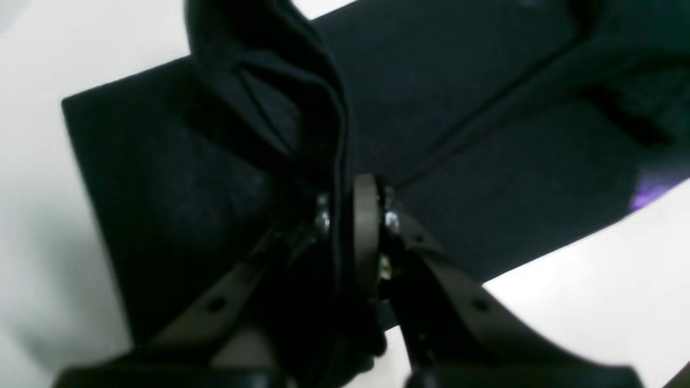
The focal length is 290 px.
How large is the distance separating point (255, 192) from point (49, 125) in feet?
0.477

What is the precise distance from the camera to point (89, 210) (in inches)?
6.77

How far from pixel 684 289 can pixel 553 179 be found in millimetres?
102

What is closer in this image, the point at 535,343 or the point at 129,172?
the point at 535,343

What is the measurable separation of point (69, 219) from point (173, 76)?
0.349 ft

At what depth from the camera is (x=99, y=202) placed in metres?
0.167

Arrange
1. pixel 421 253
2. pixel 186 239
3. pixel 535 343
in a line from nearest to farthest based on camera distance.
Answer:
pixel 535 343, pixel 421 253, pixel 186 239

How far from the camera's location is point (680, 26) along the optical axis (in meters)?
0.159

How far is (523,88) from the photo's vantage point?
16.1 centimetres

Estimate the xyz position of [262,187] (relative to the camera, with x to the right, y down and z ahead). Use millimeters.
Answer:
(-44, -5, 147)

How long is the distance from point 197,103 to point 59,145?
0.100 metres

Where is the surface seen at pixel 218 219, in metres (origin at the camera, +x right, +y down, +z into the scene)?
(-0.066, 0.011, 0.145)

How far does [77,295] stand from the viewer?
0.567ft

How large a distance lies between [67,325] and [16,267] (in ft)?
0.156

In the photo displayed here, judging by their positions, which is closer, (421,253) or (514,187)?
(421,253)

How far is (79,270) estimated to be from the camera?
6.80 inches

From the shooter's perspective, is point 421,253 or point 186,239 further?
point 186,239

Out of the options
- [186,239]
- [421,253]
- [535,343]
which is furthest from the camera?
[186,239]

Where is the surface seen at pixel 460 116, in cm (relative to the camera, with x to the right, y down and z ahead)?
(6.2, -4.6, 16.6)

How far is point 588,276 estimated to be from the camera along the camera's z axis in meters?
0.166

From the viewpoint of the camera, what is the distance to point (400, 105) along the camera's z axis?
0.556 ft

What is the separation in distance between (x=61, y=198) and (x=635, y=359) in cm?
34.9

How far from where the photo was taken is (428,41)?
171mm
